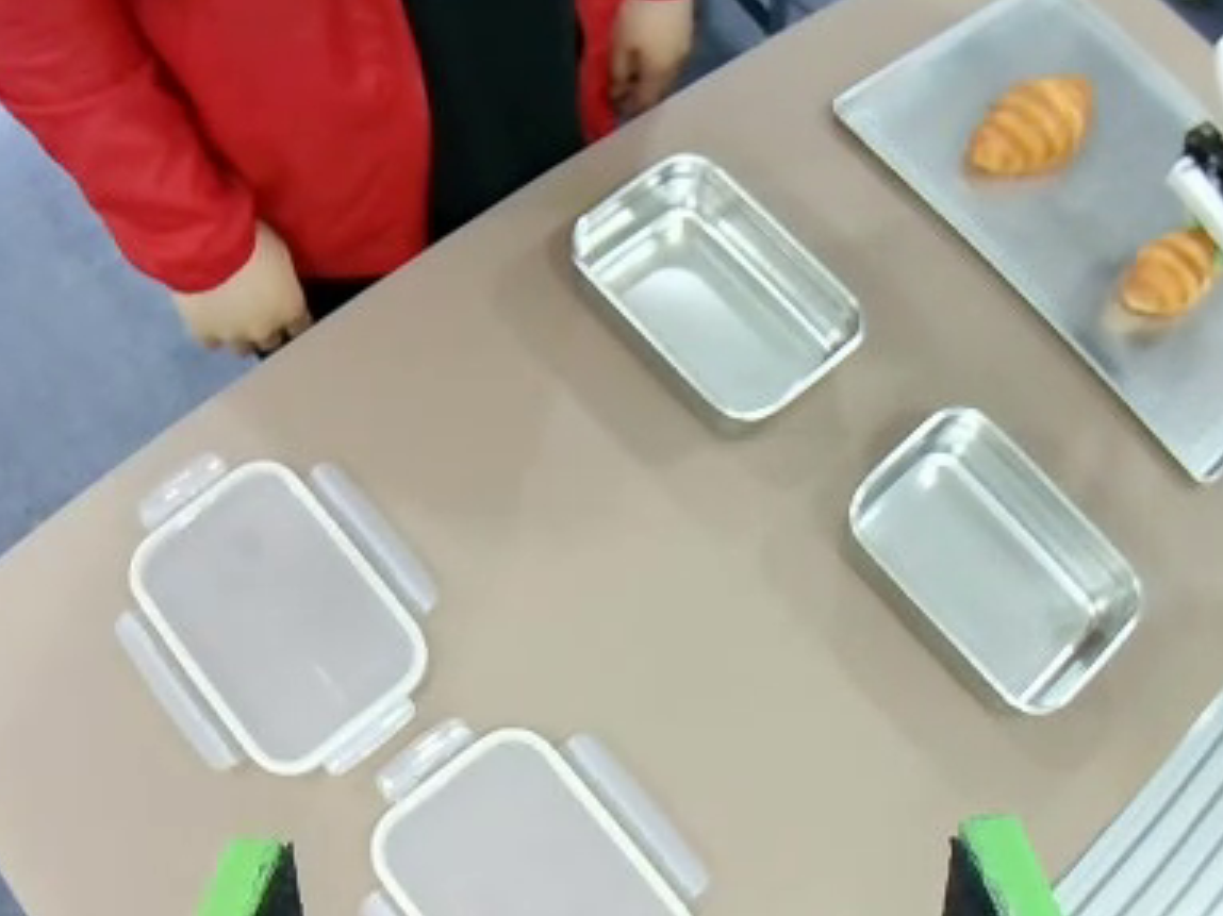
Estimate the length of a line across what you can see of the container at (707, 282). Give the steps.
Physical size ~ 18.5 cm
Edges: (618, 196), (810, 388)
Apparent size = sqrt((810 - 618)**2 + (388 - 196)**2) = 272 px
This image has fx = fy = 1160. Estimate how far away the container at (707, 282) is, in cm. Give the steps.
Distance = focal length * physical size / apparent size = 1160 * 18.5 / 272 = 78.9 cm
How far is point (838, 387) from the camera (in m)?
0.782
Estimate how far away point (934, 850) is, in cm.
69.0
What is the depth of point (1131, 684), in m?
0.733
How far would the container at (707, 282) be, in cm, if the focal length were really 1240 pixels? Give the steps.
Distance = focal length * physical size / apparent size = 1240 * 18.5 / 272 = 84.3 cm
